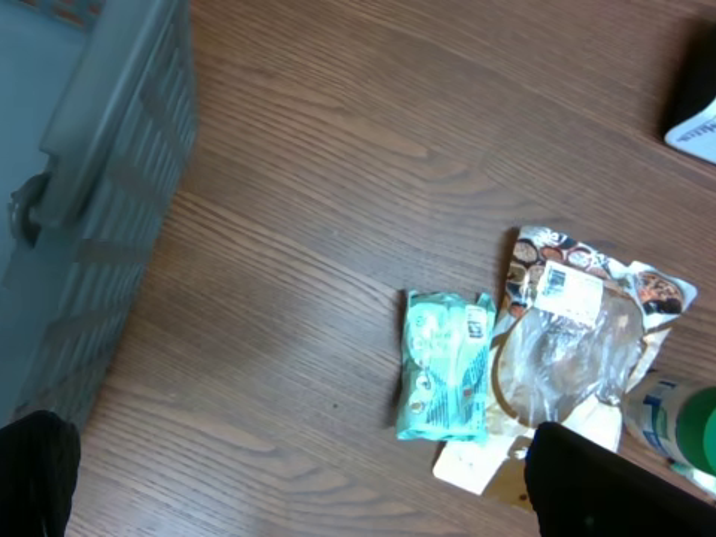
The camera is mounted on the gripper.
Reading the image from left to right, which do you come to first, the barcode label at <569, 299> or the green packet at <449, 322>? Answer: the green packet
Suppose the robot's fingers can barely span the green packet at <449, 322>. Would they span the barcode label at <569, 299>? Answer: yes
If both sat the same distance from one lamp, which of the green packet at <449, 322> or the barcode label at <569, 299> would cast the larger shadow? Answer: the green packet
Which way, left or right in the image, would the barcode label at <569, 299> be shoved if the green packet at <449, 322> were pushed straight into it? Answer: right
